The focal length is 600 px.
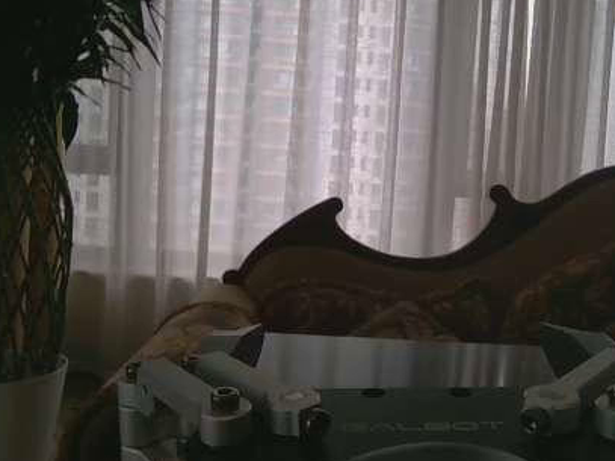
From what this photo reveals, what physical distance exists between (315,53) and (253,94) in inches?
12.18

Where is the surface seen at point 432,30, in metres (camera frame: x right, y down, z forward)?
(0.529, -0.845, 2.441)

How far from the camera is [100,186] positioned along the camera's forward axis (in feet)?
8.547

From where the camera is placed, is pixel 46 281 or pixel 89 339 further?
pixel 89 339

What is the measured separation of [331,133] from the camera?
2500 millimetres

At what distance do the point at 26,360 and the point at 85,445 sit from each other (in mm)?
1002

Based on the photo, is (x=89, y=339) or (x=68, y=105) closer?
(x=68, y=105)

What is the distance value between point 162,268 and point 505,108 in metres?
1.605

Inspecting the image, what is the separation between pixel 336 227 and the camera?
1966 millimetres

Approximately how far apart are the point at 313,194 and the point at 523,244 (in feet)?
3.048

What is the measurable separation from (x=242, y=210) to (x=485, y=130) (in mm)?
1094

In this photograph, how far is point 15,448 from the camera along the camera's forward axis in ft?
6.030

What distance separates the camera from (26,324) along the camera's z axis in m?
2.056

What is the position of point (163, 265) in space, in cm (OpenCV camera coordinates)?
(-59.1, 14.2, 256.7)

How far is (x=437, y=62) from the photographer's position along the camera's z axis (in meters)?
2.451

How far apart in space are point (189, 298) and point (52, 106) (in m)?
1.008

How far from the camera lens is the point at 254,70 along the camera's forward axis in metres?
2.480

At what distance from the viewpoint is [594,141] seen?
98.10 inches

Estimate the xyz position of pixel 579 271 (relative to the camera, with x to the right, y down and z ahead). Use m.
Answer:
(0.816, 0.124, 1.719)

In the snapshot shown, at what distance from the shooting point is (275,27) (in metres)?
2.458
